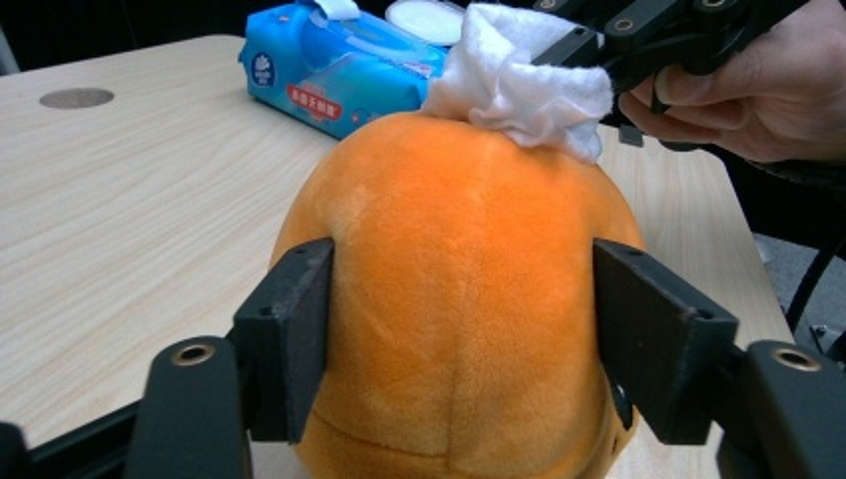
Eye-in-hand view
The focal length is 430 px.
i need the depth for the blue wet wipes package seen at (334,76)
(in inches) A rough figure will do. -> roughly 12 in
